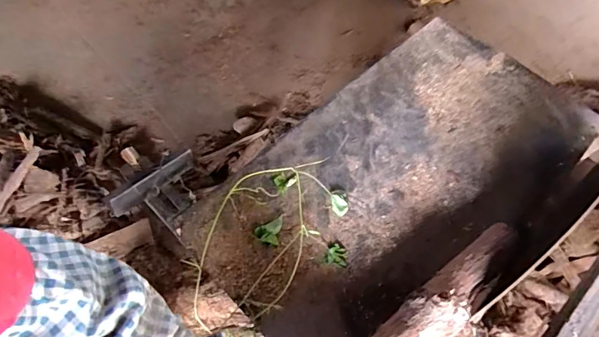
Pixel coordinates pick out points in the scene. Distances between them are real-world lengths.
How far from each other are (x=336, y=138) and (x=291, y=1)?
148.3 centimetres

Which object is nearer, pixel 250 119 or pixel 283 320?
pixel 283 320

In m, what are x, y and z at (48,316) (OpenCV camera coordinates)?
(-0.208, 0.122, 0.350)

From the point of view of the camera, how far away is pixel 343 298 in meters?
0.638

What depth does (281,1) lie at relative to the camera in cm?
204.8

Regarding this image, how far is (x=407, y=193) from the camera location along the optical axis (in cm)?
72.6

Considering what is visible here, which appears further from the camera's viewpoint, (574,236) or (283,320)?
(574,236)

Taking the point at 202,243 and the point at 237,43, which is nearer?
the point at 202,243

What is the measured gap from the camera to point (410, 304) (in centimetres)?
58.1

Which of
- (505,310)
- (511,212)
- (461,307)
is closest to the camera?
(461,307)

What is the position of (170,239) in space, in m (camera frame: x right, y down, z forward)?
(-0.377, 0.207, 1.238)

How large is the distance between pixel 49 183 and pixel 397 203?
1.160 metres

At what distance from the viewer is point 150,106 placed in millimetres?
1626

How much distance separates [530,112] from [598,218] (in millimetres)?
741

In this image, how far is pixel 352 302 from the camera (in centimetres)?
63.9

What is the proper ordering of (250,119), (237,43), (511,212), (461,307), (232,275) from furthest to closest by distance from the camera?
(237,43), (250,119), (511,212), (232,275), (461,307)

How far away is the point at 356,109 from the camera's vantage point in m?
0.805

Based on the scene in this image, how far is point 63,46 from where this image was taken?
1.832m

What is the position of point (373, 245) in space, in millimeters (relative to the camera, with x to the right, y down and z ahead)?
(119, 123, 681)

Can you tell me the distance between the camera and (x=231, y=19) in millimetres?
1966

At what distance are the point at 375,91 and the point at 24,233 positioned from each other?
2.077 feet

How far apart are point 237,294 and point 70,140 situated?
1192 millimetres

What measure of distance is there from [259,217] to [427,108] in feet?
1.256
